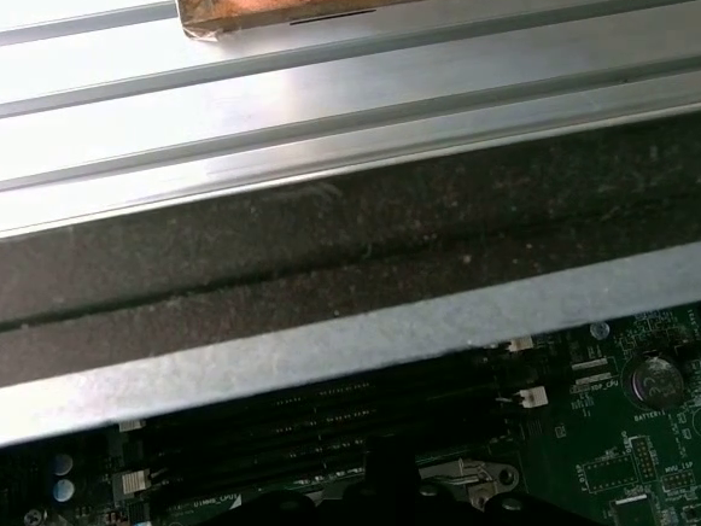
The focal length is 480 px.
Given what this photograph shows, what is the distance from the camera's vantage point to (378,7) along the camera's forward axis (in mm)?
246

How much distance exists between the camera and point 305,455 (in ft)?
0.59

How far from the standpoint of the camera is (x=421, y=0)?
0.25 meters

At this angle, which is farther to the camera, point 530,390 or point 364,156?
point 364,156

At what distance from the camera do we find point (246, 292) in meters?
0.04

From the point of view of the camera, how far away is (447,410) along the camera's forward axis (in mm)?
183

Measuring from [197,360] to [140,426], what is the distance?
0.490ft

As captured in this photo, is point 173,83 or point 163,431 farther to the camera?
point 173,83

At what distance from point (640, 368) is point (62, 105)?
0.29 meters

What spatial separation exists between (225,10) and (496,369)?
0.687 ft

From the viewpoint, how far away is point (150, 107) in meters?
0.24

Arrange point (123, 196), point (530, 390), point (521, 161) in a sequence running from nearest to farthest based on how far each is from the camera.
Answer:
point (521, 161)
point (530, 390)
point (123, 196)

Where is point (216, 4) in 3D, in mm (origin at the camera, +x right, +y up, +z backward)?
(-66, 127, -235)

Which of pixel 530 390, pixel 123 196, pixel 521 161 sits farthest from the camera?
pixel 123 196

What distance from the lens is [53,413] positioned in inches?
1.66

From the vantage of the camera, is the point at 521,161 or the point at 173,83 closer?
the point at 521,161

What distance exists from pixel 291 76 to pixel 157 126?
0.07 metres

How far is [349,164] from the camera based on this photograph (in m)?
0.23

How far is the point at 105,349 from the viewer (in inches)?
1.69

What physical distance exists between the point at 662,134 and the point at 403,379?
152 millimetres

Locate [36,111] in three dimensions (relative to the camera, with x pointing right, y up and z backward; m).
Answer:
(-0.155, 0.075, -0.236)

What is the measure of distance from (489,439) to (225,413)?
10.2 cm

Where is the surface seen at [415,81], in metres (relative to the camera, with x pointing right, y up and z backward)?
(0.033, 0.091, -0.240)
